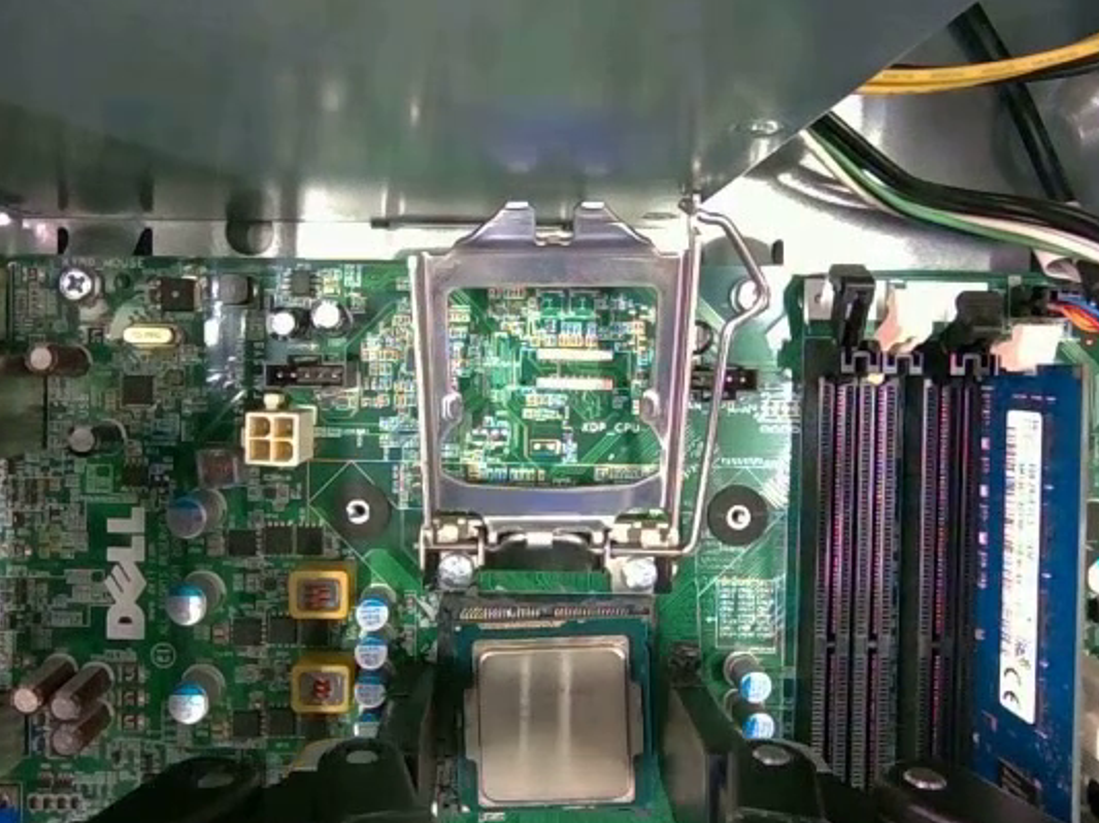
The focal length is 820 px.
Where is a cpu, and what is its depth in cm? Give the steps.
Pixel: (549, 718)
Edge pixels: (466, 724), (641, 718)
Span in the image = √((641 − 466)² + (724 − 718)²) = 175 px
Real span ≈ 3.3 cm
Distance = focal length × real span / span in the image = 820 × 3.3 / 175 = 15.5 cm
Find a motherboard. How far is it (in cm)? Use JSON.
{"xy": [153, 485], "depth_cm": 16.2}
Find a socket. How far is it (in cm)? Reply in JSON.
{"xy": [545, 613], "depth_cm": 15.8}
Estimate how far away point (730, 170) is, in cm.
11.6
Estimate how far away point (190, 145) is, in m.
0.107
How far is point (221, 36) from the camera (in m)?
0.070
